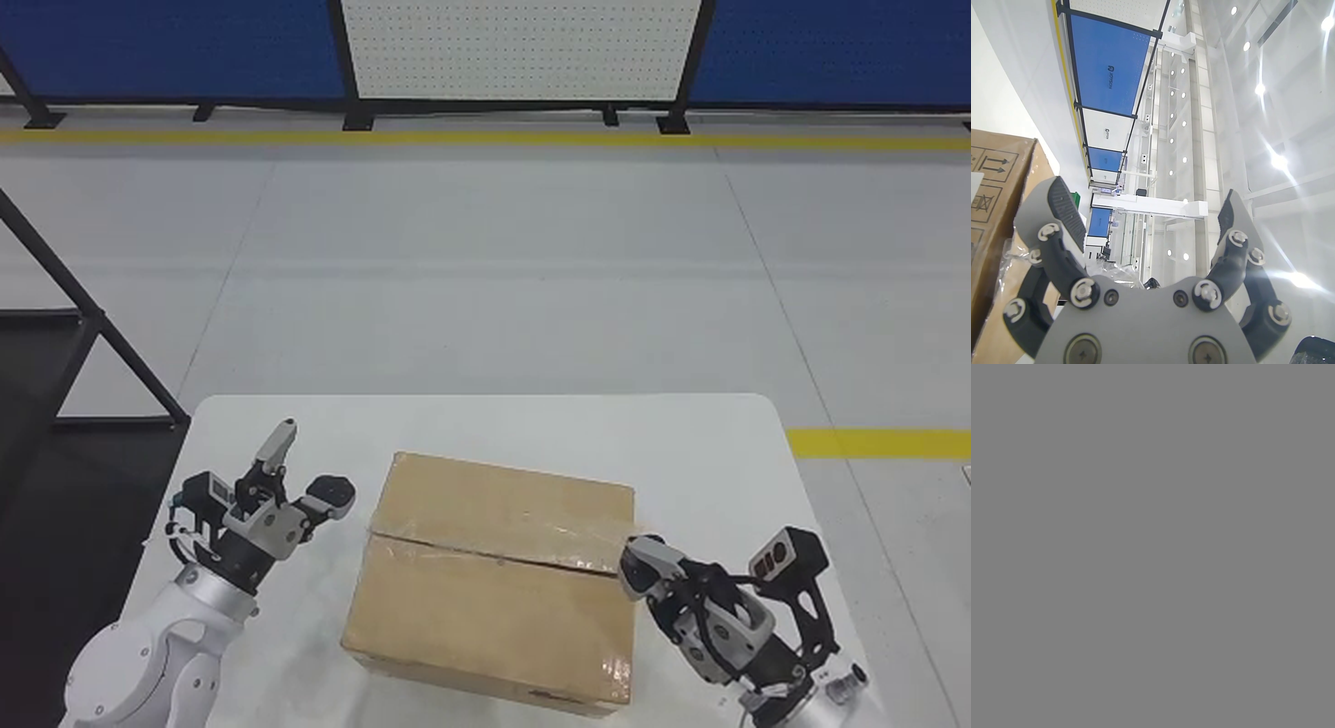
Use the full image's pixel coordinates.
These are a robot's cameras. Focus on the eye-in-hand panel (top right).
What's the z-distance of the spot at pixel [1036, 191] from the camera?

About 0.3 ft.

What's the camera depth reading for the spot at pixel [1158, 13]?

About 5.5 ft from the camera.

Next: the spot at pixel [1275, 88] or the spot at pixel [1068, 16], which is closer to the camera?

Should be the spot at pixel [1068, 16].

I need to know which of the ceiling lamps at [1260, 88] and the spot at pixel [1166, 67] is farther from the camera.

I think the spot at pixel [1166, 67].

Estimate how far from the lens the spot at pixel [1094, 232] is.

20.5 ft from the camera.

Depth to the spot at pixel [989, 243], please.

That's 0.4 ft.

